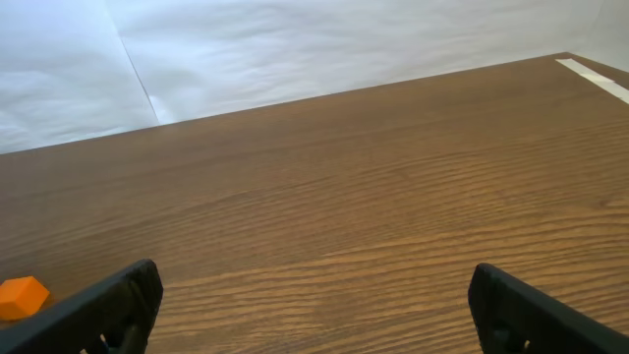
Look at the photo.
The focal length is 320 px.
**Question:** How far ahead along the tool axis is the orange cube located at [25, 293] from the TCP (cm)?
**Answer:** I'd say 13.1 centimetres.

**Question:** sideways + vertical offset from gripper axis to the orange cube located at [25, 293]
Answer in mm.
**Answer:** Shift 268 millimetres to the left and 157 millimetres down.

